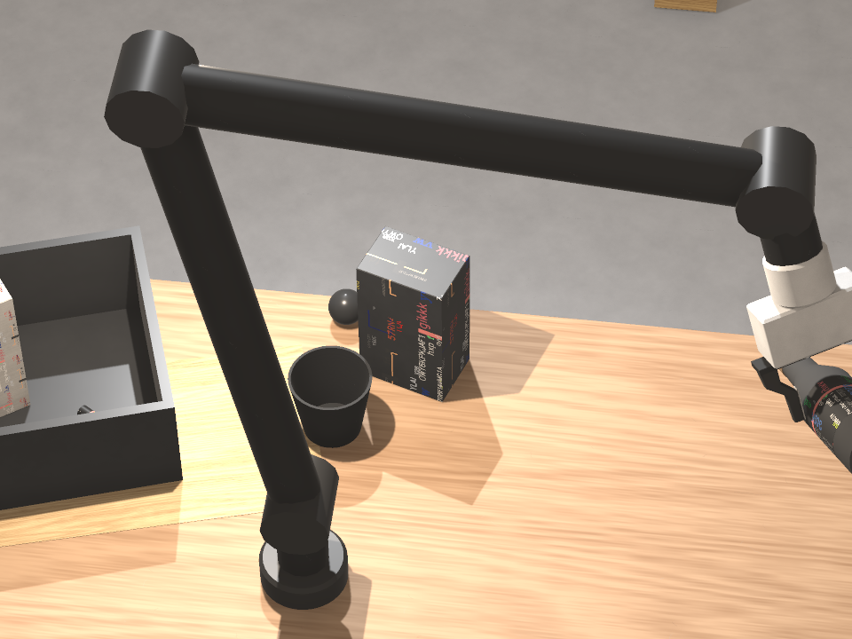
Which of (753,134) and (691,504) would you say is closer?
(753,134)

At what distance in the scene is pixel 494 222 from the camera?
4498mm

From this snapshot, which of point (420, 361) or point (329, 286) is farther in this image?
point (329, 286)

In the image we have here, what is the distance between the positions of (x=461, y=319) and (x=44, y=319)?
470 mm

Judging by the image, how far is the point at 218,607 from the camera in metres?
2.986

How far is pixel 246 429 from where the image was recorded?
2810 mm

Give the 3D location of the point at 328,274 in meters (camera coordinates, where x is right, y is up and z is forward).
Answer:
(-0.146, 0.067, 4.429)

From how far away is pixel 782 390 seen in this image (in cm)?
268.7

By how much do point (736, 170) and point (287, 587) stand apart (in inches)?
27.06

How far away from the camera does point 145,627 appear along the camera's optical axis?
2.970 meters

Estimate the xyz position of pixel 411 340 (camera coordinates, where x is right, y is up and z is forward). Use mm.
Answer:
(-15, -22, 3109)

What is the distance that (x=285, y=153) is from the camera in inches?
181.03

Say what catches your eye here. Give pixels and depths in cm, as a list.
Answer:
- cup (330, 393): 314.9 cm
- bottle (825, 404): 266.7 cm

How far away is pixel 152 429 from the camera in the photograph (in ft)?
9.919

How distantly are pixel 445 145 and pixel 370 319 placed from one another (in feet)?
1.990

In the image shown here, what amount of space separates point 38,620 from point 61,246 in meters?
0.423

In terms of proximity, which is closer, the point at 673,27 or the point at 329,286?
the point at 329,286

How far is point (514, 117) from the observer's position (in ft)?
8.373
